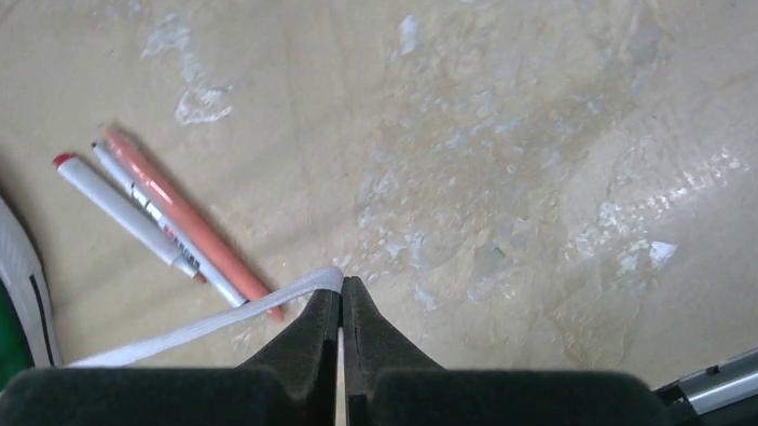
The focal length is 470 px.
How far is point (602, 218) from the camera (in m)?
0.210
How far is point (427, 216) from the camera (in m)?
0.230
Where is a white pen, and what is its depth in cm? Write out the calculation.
Pixel: (113, 167)
Edge pixels: (93, 145), (240, 305)
Size in pixels = √((240 − 93)² + (305 − 145)²) = 217 px
Physical size ≈ 12.2 cm
Distance from the camera = focal length × physical size / size in pixels = 470 × 12.2 / 217 = 26.4 cm
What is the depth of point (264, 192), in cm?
24.8
